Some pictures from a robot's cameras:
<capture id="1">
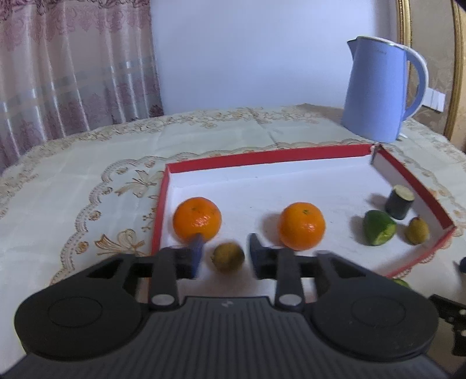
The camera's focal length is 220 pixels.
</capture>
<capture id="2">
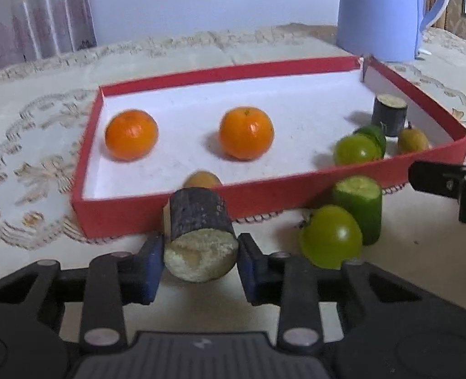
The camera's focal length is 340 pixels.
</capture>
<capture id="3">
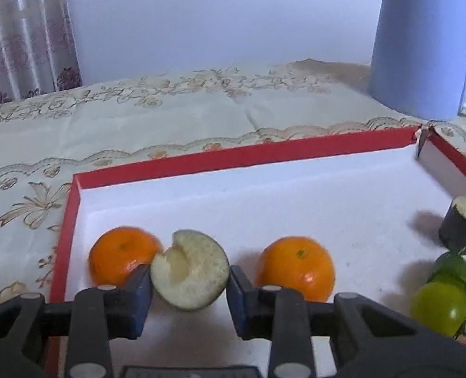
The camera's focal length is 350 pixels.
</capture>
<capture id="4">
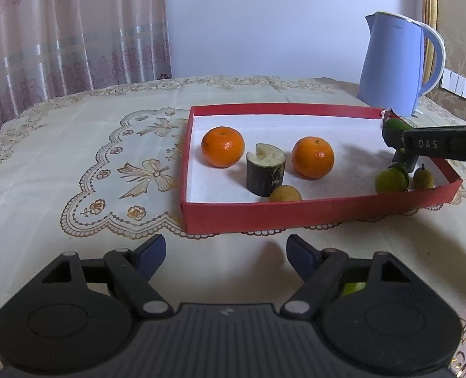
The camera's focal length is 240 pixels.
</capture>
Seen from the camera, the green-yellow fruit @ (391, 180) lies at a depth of 194 millimeters.
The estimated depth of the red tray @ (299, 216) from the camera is 175 millimeters.
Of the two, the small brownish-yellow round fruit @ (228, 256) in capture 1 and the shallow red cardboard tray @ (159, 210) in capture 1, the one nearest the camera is the small brownish-yellow round fruit.
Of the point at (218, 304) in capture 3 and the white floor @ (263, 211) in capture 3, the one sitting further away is the white floor @ (263, 211) in capture 3.
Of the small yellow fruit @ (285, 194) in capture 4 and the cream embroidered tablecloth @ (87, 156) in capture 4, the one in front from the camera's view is the small yellow fruit.
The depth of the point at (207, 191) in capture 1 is 257 millimeters.
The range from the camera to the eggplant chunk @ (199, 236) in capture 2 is 135 millimeters.
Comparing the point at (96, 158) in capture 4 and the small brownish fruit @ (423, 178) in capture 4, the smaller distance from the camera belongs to the small brownish fruit @ (423, 178) in capture 4.
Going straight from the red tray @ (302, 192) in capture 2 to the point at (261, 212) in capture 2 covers 29 millimeters.
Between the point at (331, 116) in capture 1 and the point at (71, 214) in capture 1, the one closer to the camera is the point at (71, 214) in capture 1.
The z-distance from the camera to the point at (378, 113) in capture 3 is 418 millimeters.
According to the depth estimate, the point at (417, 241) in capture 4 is 170 millimeters from the camera.
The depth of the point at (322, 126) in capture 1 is 438 millimeters.
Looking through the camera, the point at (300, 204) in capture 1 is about 180 millimeters away.
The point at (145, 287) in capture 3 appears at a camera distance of 123 millimeters.
